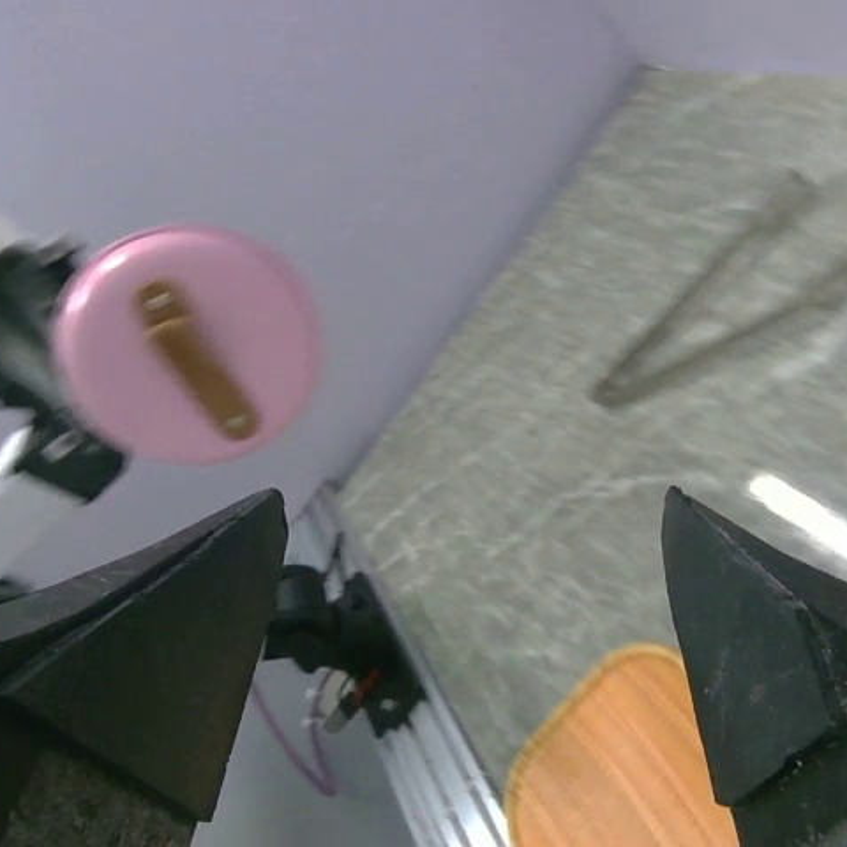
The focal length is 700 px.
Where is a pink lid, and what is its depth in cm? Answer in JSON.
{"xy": [247, 300], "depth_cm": 30.0}
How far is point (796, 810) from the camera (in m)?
0.081
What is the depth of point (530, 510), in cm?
68.8
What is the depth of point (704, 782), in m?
0.452
